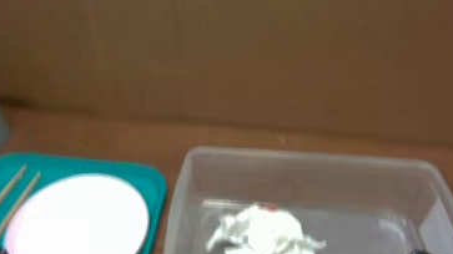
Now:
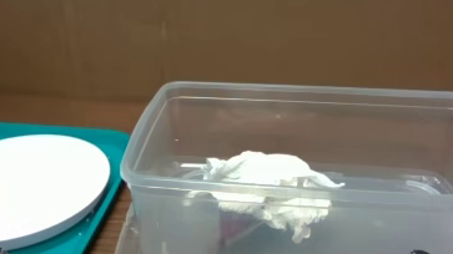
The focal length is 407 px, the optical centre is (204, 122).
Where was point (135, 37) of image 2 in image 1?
[157, 72]
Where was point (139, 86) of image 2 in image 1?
[162, 109]
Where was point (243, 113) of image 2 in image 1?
[252, 171]
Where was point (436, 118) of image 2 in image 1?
[405, 179]
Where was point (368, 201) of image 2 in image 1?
out of view
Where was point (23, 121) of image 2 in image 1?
[68, 148]
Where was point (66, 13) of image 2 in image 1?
[96, 51]
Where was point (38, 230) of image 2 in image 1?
out of view
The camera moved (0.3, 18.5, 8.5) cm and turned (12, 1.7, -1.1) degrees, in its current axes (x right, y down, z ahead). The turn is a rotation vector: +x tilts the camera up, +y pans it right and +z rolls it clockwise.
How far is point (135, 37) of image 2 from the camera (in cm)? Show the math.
In image 1: (157, 72)
Lens distortion: small
Corrected for the turn = (157, 72) rotated by (-12, -1.7, 1.1) degrees = (145, 157)
Parallax in y = 157 - 37 = 120 px
Pixels from centre = 157 - 122 = 35 px
Depth = (focal length * move down - pixels from centre * move ahead) / parallax = (407 * 18.5 - 35 * 8.5) / 120 = (7529.5 - 297.5) / 120 = 7232 / 120 = 60.3 cm
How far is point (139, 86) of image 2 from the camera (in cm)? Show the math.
In image 1: (162, 109)
Lens distortion: small
Corrected for the turn = (162, 109) rotated by (-12, -1.7, 1.1) degrees = (148, 194)
Parallax in y = 194 - 86 = 108 px
Pixels from centre = 194 - 122 = 72 px
Depth = (focal length * move down - pixels from centre * move ahead) / parallax = (407 * 18.5 - 72 * 8.5) / 108 = (7529.5 - 612) / 108 = 6917.5 / 108 = 64.1 cm
